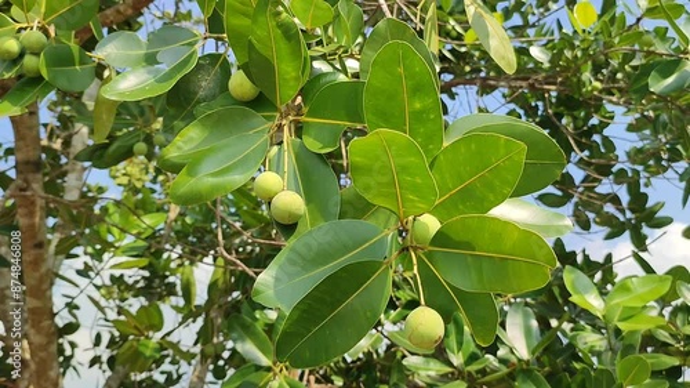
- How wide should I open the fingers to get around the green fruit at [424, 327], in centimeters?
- About 3.3 centimeters, judging by the image.
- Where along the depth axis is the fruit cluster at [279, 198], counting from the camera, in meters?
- Looks like 0.960 meters.
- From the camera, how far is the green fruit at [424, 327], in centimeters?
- Roughly 89.8 centimeters from the viewpoint.
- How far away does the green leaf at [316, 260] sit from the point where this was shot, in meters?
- Looks like 0.896 meters.
